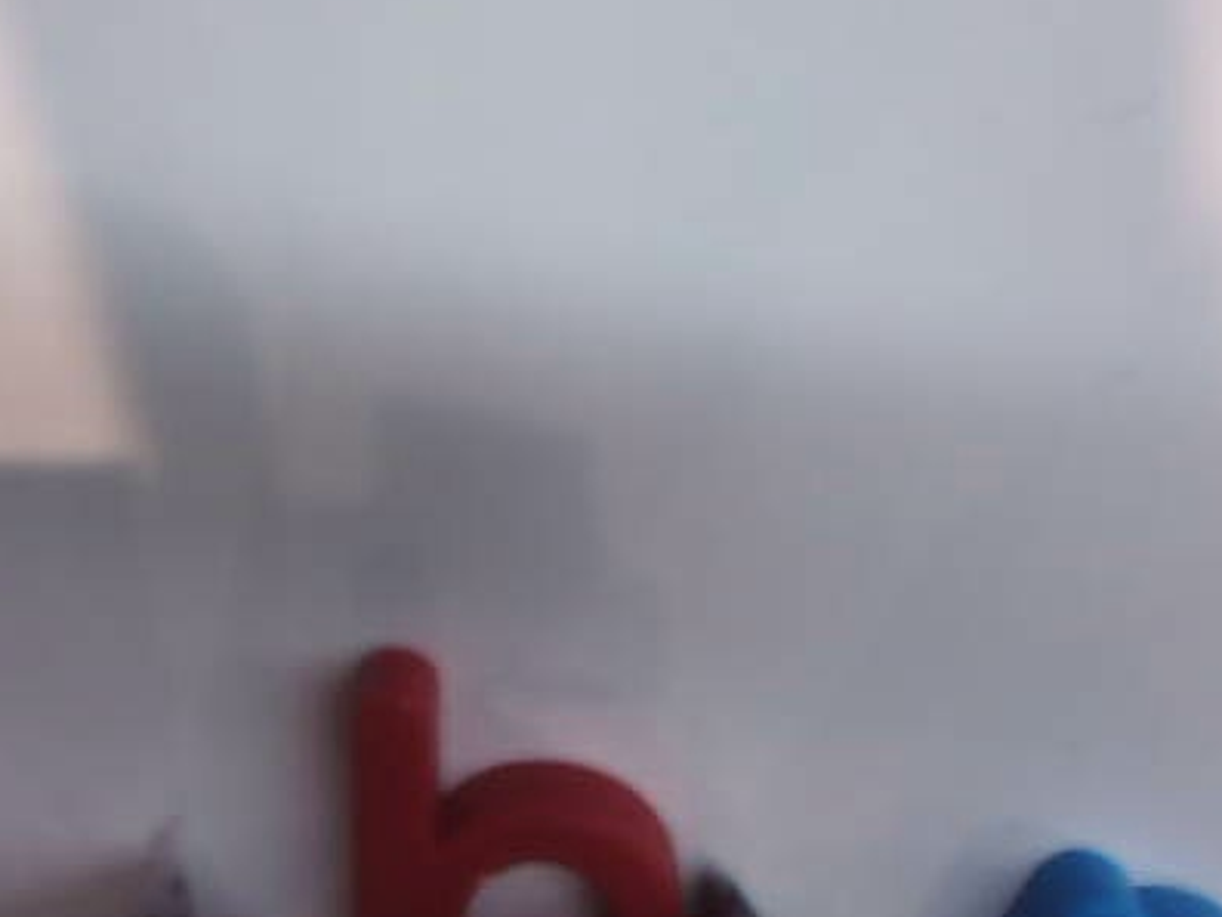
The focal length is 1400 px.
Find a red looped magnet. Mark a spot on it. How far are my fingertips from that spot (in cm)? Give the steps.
Where the fingertips would meet: at (445, 912), depth ≈ 9.6 cm
Red looped magnet: at (424, 847), depth ≈ 9.6 cm
Ahead = object depth − fingertip depth = 9.6 − 9.6 = 0.0 cm
Right of the fingertips ≈ -0.1 cm
Down from the fingertips ≈ -0.4 cm
Distance = √(ahead² + right² + down²) = √(0.0² + (-0.1)² + (-0.4)²) = 0.4 cm
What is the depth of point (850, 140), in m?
0.084
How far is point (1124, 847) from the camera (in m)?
0.100
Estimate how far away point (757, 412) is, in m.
0.089
